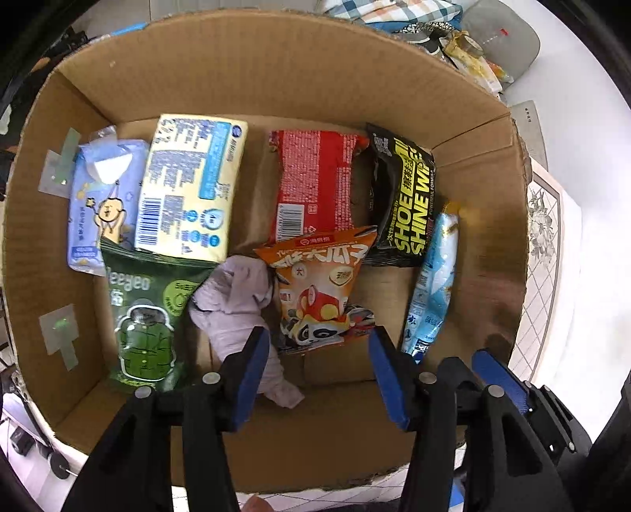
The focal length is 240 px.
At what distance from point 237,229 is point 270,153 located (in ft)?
0.215

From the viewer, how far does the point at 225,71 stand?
10.8cm

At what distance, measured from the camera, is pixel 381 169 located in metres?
0.169

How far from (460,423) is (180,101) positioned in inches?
9.95

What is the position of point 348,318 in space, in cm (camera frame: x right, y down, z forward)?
(2.1, 3.3, 15.4)

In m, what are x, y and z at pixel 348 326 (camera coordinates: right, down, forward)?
(0.021, 0.039, 0.155)

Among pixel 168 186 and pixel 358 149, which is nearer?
pixel 168 186

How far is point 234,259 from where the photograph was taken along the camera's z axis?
0.502 ft

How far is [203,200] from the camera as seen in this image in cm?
12.5

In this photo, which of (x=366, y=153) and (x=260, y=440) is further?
(x=366, y=153)

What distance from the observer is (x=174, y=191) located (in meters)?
0.118

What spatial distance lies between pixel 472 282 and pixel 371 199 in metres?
0.108

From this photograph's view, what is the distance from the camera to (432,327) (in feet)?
0.610

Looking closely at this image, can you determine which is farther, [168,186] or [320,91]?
[320,91]

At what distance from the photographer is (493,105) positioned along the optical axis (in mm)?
109

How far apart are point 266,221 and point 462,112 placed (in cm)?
17.8

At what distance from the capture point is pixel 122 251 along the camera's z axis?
11.2 cm

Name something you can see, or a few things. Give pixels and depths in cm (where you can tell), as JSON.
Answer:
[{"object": "red pack", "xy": [316, 184], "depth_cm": 15.6}, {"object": "yellow tissue pack", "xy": [189, 184], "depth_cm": 12.1}, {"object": "blue packet", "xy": [433, 279], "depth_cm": 17.6}, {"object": "grey cloth", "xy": [232, 303], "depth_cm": 14.7}, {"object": "lilac pack", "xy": [99, 204]}, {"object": "green pouch", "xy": [145, 310], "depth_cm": 11.6}]
